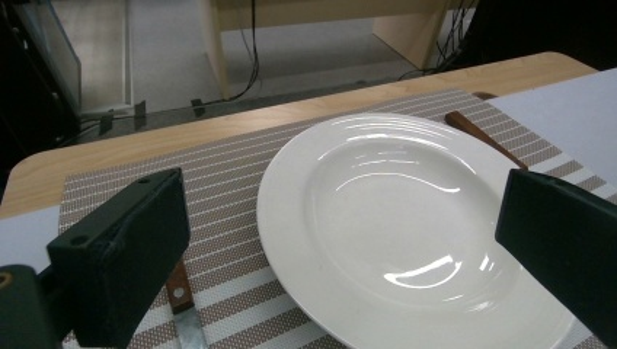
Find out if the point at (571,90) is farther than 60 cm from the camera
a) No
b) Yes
a
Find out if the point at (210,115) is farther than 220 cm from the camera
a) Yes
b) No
b
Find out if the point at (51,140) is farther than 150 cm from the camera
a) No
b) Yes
a
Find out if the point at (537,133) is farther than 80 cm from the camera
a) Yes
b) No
b
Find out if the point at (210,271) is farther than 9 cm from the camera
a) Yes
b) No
a
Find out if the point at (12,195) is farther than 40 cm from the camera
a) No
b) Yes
a
